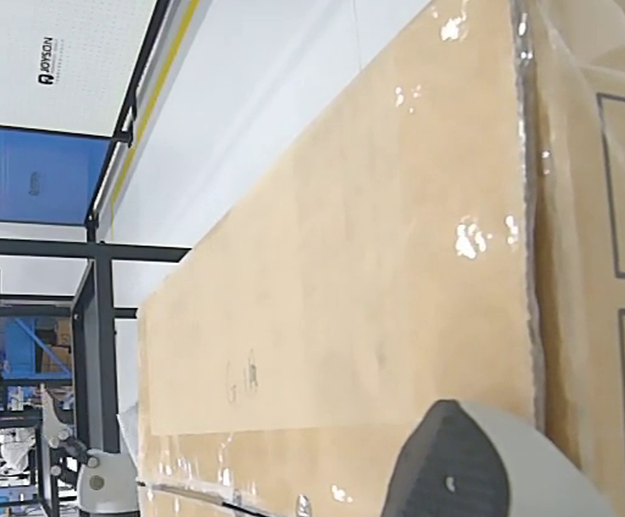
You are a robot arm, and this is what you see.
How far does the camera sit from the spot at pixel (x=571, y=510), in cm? 8.3 cm
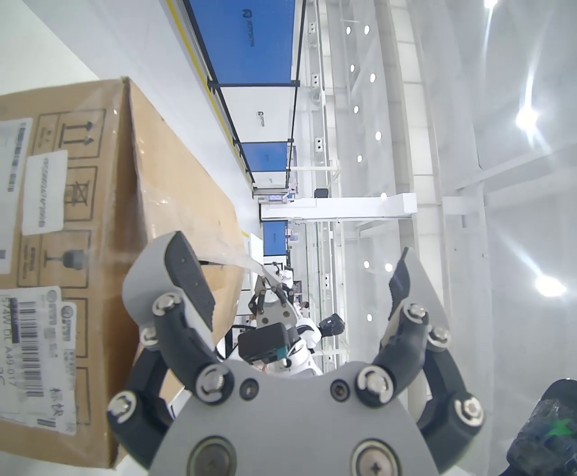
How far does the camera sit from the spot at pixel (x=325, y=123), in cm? 630.2 cm
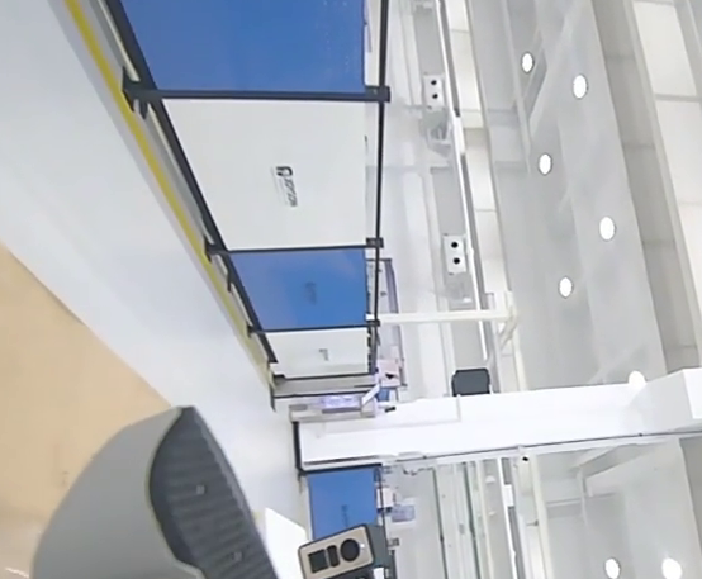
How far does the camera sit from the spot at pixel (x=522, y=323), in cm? 694.4 cm
